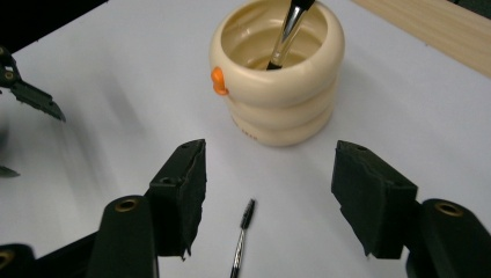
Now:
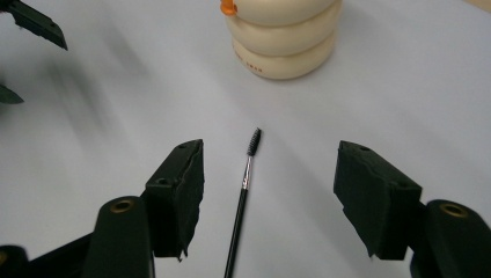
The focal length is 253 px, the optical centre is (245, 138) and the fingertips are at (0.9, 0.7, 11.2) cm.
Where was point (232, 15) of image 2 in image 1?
[225, 95]
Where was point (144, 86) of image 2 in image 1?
[141, 142]
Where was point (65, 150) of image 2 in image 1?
[60, 203]
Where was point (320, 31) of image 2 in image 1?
[316, 108]
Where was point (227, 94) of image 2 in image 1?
[223, 158]
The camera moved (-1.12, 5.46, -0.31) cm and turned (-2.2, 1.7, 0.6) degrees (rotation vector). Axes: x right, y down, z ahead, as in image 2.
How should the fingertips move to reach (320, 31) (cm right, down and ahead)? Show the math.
In image 1: (316, 108)
Lens distortion: small
Corrected for the turn = (316, 108) rotated by (2.2, -1.7, -0.6) degrees = (308, 98)
Parallax in y = 98 - 31 = 67 px
Pixels from centre = 98 - 138 = -40 px
Depth = (focal length · move down - pixels from centre · move ahead) / parallax = (253 · 5.46 - (-40) · (-0.31)) / 67 = (1381.38 - 12.4) / 67 = 1368.98 / 67 = 20.4 cm
Right of the camera = (x - centre x) · depth / focal length = (320 - 245) · 20.4 / 253 = 6.0 cm
Down from the camera = (y - centre y) · depth / focal length = (31 - 138) · 20.4 / 253 = -8.6 cm
From the fingertips = (right, down, depth) - fingertips = (6.0, -8.6, 20.4) - (0.9, 0.7, 11.2) = (5.1, -9.3, 9.2) cm
Between the fingers? no
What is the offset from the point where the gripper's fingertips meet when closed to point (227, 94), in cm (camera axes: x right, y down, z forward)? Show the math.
In image 1: (223, 158)
Lens distortion: small
Corrected for the turn = (223, 158) rotated by (2.2, -1.7, -0.6) degrees = (216, 149)
Parallax in y = 149 - 94 = 55 px
Pixels from centre = 149 - 138 = 11 px
Depth = (focal length · move down - pixels from centre · move ahead) / parallax = (253 · 5.46 - 11 · (-0.31)) / 55 = (1381.38 - (-3.41)) / 55 = 1384.79 / 55 = 25.2 cm
Right of the camera = (x - centre x) · depth / focal length = (227 - 245) · 25.2 / 253 = -1.8 cm
Down from the camera = (y - centre y) · depth / focal length = (94 - 138) · 25.2 / 253 = -4.4 cm
From the fingertips = (right, down, depth) - fingertips = (-1.8, -4.4, 25.2) - (0.9, 0.7, 11.2) = (-2.7, -5.1, 14.0) cm
Between the fingers? no
